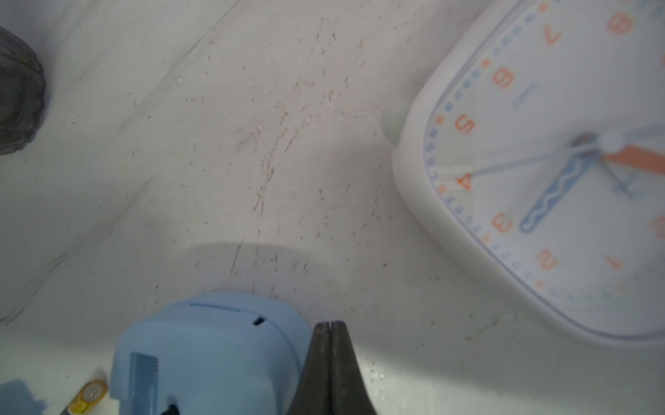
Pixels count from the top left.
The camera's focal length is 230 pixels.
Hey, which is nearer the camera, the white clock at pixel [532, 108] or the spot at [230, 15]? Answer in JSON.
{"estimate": "white clock at pixel [532, 108]"}

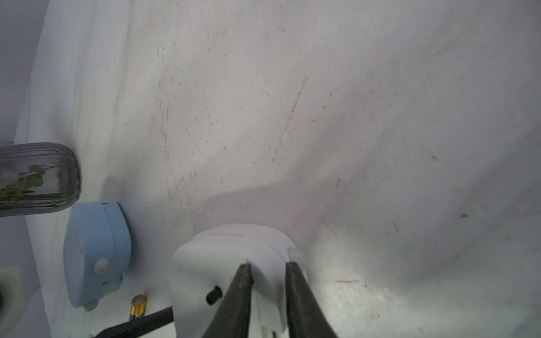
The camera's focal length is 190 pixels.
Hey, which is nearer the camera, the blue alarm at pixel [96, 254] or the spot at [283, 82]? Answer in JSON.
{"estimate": "spot at [283, 82]"}

